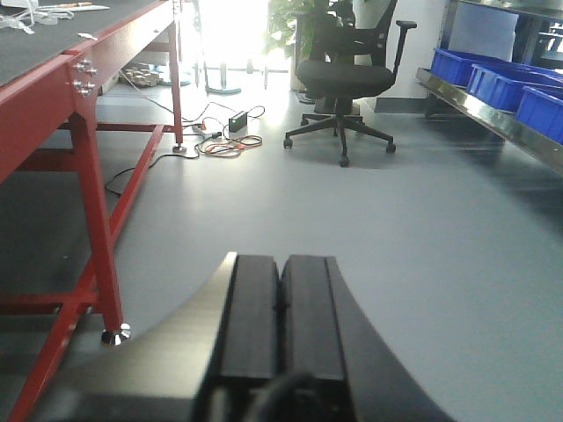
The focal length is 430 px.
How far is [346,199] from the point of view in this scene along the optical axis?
6.599ft

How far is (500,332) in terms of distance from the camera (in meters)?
1.326

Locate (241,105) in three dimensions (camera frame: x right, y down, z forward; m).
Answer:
(-0.222, -0.624, 3.192)

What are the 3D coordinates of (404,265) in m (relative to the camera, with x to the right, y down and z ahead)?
(0.485, 0.273, 1.593)

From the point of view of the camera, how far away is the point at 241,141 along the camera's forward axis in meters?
2.566

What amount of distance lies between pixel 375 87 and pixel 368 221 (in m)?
0.716

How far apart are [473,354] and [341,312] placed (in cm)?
135.3

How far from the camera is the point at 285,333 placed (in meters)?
0.089

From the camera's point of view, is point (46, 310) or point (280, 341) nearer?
point (280, 341)

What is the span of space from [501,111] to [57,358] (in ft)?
6.850

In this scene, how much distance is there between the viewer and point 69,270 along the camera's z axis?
57.38 inches

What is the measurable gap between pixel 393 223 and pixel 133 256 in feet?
3.461

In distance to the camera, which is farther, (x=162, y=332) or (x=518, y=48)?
(x=518, y=48)

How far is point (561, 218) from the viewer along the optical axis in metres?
1.975

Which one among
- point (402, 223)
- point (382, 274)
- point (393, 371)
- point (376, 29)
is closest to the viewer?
point (393, 371)

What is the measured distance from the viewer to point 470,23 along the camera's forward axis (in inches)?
110.82

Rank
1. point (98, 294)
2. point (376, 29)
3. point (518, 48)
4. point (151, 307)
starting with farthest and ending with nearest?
point (518, 48) → point (376, 29) → point (151, 307) → point (98, 294)

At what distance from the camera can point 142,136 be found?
100.86 inches

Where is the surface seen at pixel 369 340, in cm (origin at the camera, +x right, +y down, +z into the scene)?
(1.9, 2.9, 8.5)

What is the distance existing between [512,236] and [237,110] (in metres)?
1.923

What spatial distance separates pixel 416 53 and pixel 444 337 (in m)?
2.173

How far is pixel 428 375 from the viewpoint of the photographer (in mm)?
1171

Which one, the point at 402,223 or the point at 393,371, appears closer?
the point at 393,371
